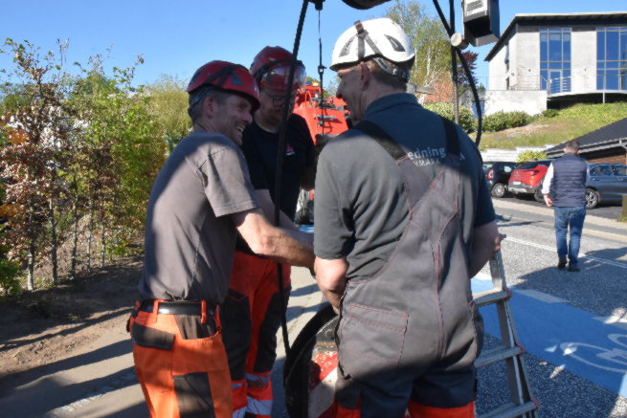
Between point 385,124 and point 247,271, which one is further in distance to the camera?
point 247,271

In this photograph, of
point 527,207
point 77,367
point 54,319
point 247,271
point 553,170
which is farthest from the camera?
point 527,207

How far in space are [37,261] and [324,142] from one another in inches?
166

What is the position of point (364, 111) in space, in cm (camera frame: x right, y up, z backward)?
(19, 37, -193)

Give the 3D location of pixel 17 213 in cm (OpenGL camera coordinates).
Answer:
(-314, -5, -546)

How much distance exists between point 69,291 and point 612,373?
5.49m

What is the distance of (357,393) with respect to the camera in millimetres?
1760

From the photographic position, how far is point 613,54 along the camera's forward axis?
49558 mm

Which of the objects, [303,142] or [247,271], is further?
[303,142]

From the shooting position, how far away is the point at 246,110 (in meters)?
2.35

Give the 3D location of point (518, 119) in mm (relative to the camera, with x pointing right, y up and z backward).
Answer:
(18384, 8067, -45444)

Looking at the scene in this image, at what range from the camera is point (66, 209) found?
5.94 metres

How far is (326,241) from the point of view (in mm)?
1782

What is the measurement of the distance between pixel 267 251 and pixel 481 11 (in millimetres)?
1337

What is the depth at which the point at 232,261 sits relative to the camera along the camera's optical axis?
216 centimetres

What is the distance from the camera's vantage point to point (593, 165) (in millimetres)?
19984

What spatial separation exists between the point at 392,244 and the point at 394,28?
0.82m

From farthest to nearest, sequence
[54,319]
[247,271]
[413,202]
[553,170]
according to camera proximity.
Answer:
[553,170] > [54,319] > [247,271] > [413,202]

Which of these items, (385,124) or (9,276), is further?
(9,276)

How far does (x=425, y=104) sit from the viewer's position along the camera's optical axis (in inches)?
1345

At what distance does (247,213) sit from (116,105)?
604cm

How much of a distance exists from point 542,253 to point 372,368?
9054 millimetres

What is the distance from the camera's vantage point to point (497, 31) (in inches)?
86.4
